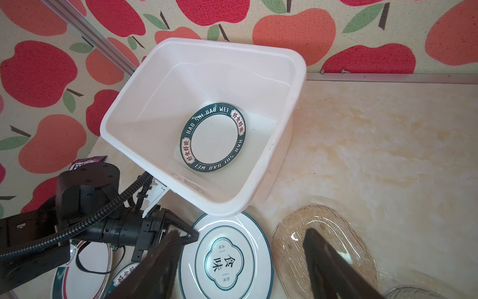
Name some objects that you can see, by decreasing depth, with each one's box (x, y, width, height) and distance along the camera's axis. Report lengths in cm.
- white plate: [180, 103, 66, 69]; 43.2 cm
- white plate: [51, 241, 61, 58]; 40.5 cm
- white plastic bin: [100, 38, 206, 179]; 38.1 cm
- white plate: [179, 212, 94, 87]; 32.1 cm
- clear glass plate: [271, 205, 107, 94]; 29.8 cm

